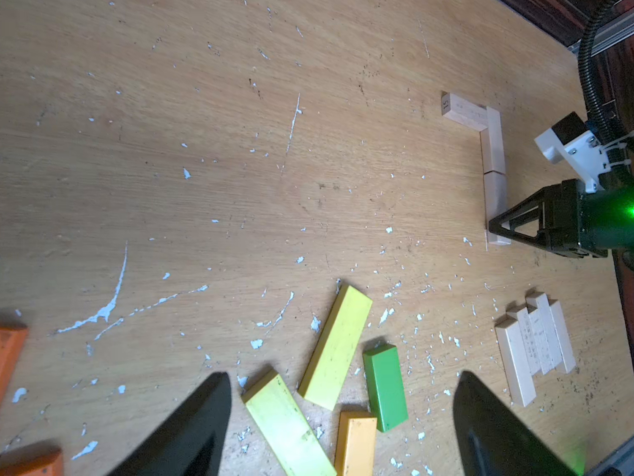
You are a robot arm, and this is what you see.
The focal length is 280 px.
the green block at (381, 360) distance from lens = 254 millimeters.
the long yellow block at (324, 376)_width = 33 millimeters.
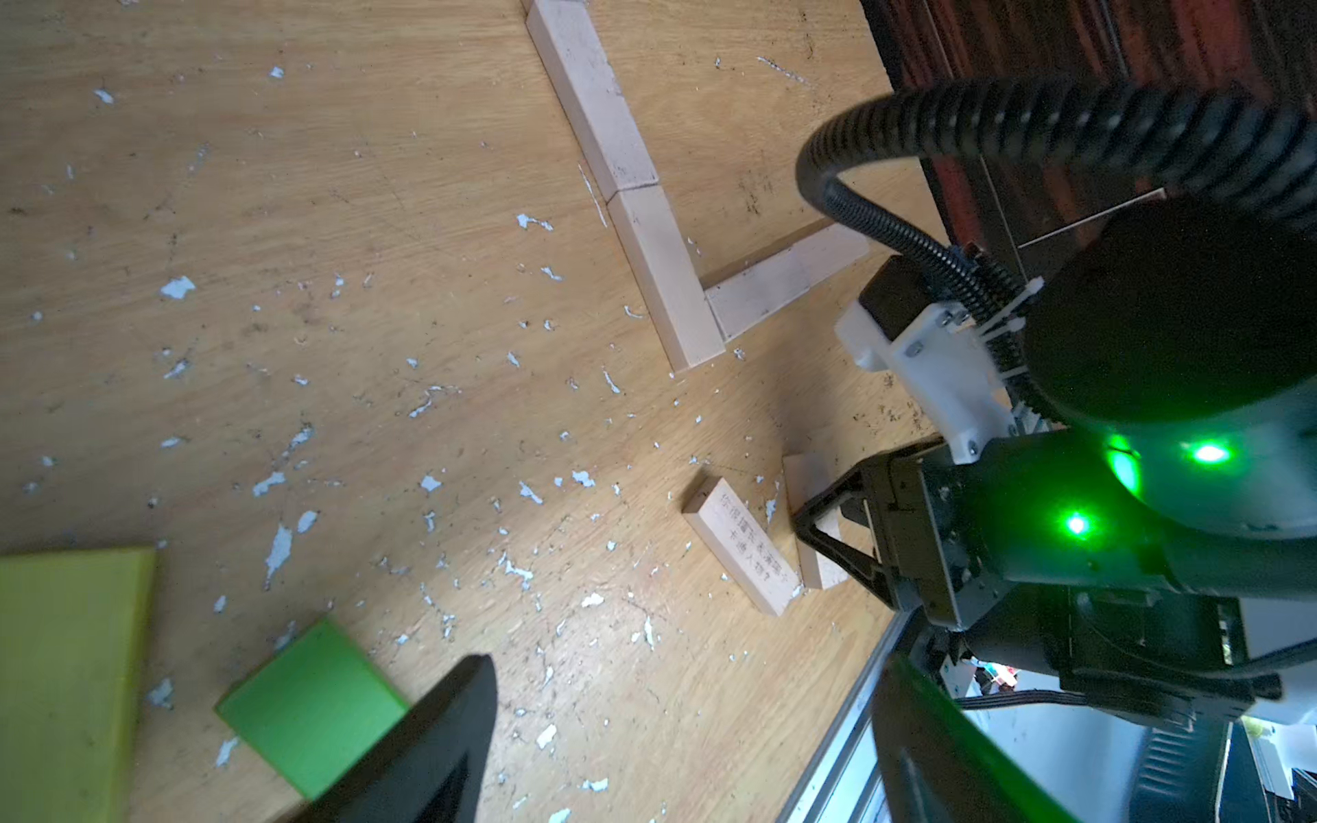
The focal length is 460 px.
the pale block at (724, 524) distance from lens = 234 millimeters.
the pale block at (724, 524)_width = 28 millimeters.
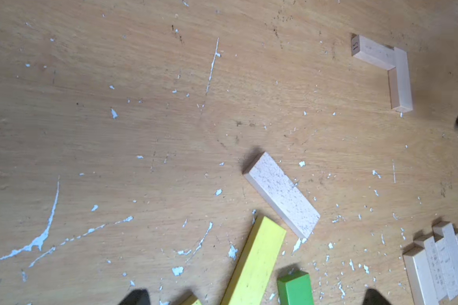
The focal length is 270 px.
the green block at (296, 293) distance from lens = 251 millimeters.
the speckled pale block at (264, 175)_width = 32 millimeters.
